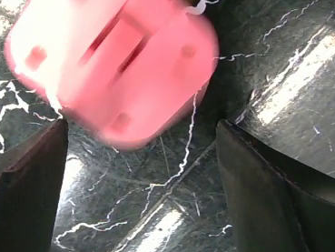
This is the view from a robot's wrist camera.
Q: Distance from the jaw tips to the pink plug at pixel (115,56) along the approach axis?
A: approx. 0.2 inches
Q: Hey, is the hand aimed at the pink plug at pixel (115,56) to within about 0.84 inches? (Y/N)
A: N
